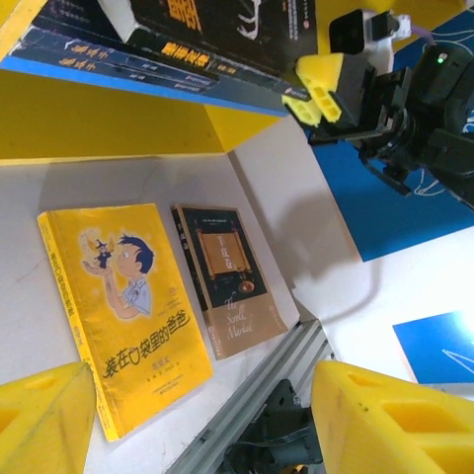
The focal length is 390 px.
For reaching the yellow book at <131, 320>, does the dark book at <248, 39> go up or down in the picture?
down
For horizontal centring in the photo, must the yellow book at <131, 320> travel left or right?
right
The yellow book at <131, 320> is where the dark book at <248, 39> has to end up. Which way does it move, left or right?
left
